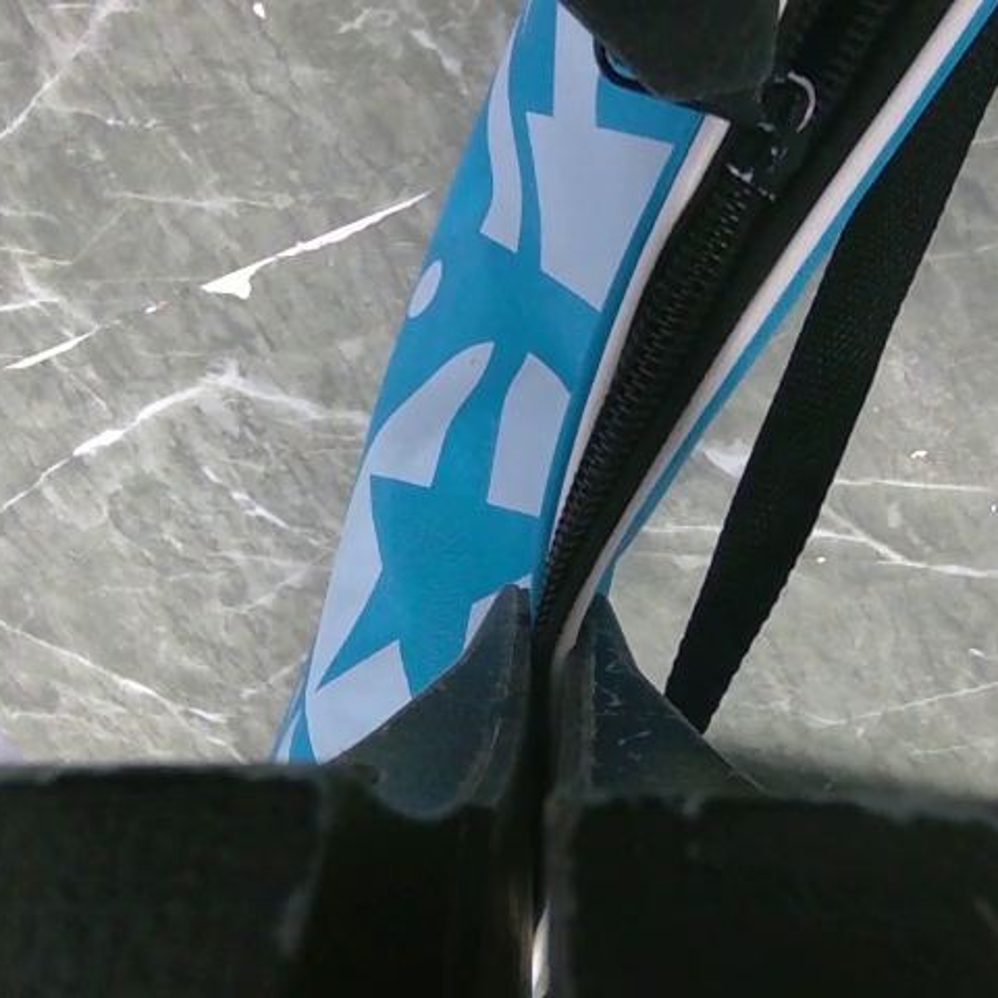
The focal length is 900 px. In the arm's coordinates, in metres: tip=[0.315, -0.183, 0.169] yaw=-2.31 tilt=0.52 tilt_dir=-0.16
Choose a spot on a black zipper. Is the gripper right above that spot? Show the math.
Black zipper: pixel (847, 40)
Going straight down, the gripper lands at: (734, 350)
Error right in the picture: about 0.036 m
Error up in the picture: about 0.085 m
Picture right, in the arm's axes = (cos(yaw), sin(yaw)) = (cos(-2.31), sin(-2.31)) = (-0.674, -0.739)
Picture up, in the arm's axes = (-sin(yaw), cos(yaw)) = (0.739, -0.674)
Move = error right * picture right + error up * picture up = 0.036 * (-0.674, -0.739) + 0.085 * (0.739, -0.674) = (0.039, -0.084) m
Target = tip + move = (0.315, -0.183) + (0.039, -0.084) = (0.354, -0.267) m
Length of the move = sqrt(0.039^2 + (-0.084)^2) = 0.093 m
Lined up (within 0.02 m)? 0.093 >= 0.02, so no
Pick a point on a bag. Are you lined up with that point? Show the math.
Bag: pixel (516, 389)
Going straight down, the gripper lands at: (734, 350)
Error right in the picture: about -0.020 m
Error up in the picture: about 0.026 m (measured in the arm's xy plane; from this camera angle, the point appears below the landing spot)
Picture right, in the arm's axes = (cos(yaw), sin(yaw)) = (cos(-2.31), sin(-2.31)) = (-0.674, -0.739)
Picture up, in the arm's axes = (-sin(yaw), cos(yaw)) = (0.739, -0.674)
Move = error right * picture right + error up * picture up = -0.020 * (-0.674, -0.739) + 0.026 * (0.739, -0.674) = (0.033, -0.003) m
Target = tip + move = (0.315, -0.183) + (0.033, -0.003) = (0.348, -0.186) m
Length of the move = sqrt(0.033^2 + (-0.003)^2) = 0.033 m
Lined up (within 0.02 m)? 0.033 >= 0.02, so no
